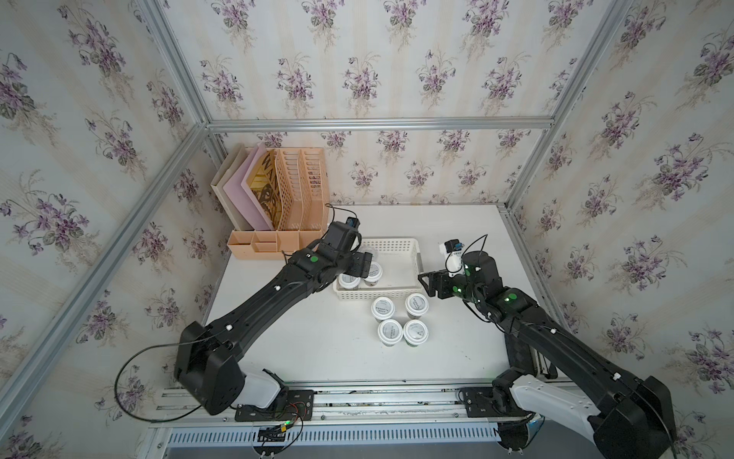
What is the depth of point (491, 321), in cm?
57.5
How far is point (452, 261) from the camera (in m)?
0.716
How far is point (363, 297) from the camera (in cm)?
91.7
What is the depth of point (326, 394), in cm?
77.6
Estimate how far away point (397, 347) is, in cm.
84.5
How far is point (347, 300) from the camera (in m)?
0.927
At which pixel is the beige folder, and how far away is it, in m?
(236, 217), 0.963 m
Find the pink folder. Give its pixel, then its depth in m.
(247, 205), 0.935 m
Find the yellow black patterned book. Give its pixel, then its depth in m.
(270, 202), 1.033 m
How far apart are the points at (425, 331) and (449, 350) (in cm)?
11.2
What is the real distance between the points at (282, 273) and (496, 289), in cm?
44.9
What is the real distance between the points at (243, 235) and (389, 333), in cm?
62.0
